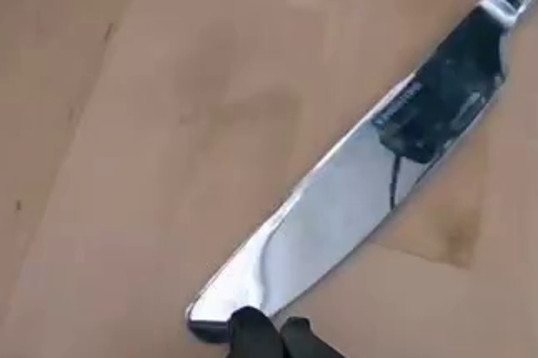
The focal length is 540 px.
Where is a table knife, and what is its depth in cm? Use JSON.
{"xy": [393, 149], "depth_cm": 12.1}
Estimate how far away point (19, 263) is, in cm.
10.6
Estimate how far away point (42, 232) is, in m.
0.11
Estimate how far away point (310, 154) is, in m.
0.12
